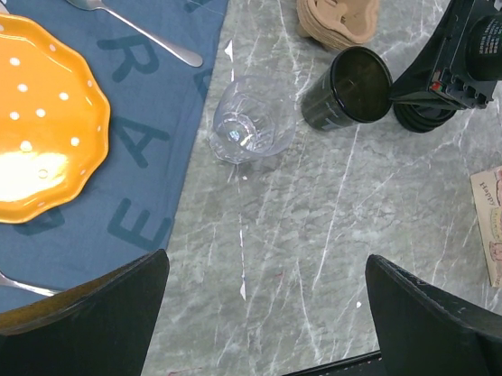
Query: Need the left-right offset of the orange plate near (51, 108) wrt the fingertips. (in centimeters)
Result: left 22.4 cm
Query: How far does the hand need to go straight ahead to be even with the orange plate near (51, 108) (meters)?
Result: around 0.220 m
